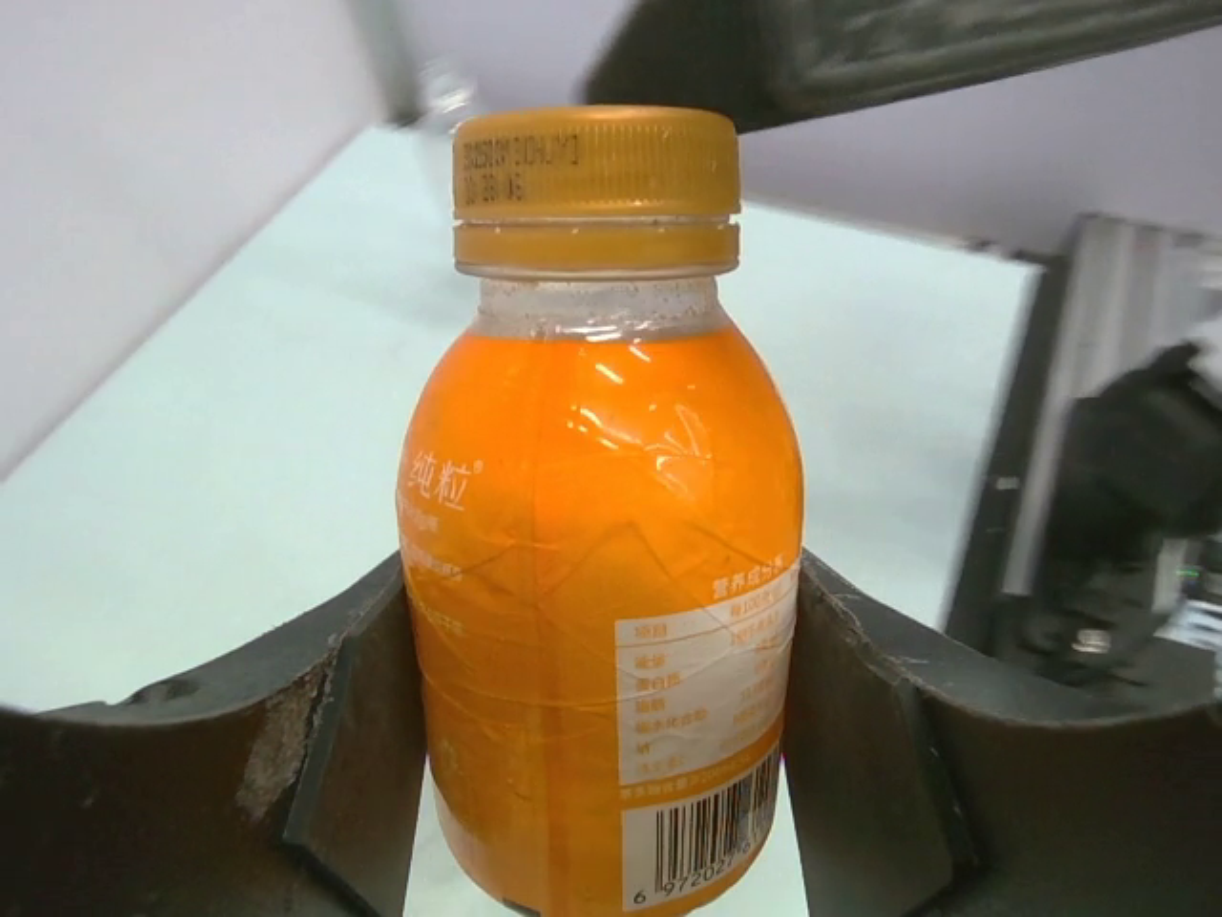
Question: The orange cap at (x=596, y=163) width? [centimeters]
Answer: 1.9cm

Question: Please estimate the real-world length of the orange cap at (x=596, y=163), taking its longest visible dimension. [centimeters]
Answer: 3.7cm

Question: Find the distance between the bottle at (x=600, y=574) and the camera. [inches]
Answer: 3.6in

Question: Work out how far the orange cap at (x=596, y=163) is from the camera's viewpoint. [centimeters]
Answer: 8.6cm

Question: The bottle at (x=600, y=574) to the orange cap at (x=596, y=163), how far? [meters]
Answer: 0.048m

